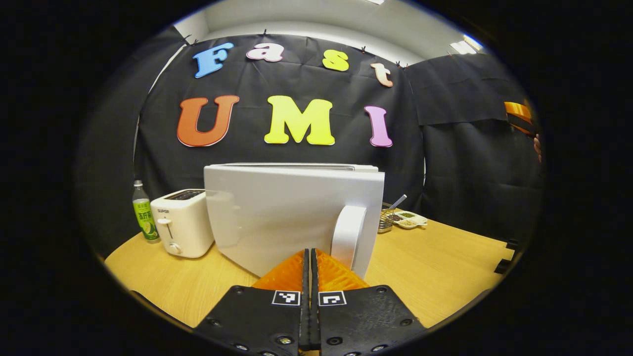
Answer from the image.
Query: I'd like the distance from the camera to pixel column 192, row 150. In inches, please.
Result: Approximately 21.4in.
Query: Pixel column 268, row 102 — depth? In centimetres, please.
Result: Approximately 64.1cm.
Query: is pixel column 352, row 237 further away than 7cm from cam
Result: Yes.
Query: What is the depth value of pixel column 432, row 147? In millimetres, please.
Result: Approximately 834mm.
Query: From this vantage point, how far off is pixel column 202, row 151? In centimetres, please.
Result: Approximately 56.2cm.
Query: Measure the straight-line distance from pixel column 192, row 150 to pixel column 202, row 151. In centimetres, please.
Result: Approximately 5.9cm.
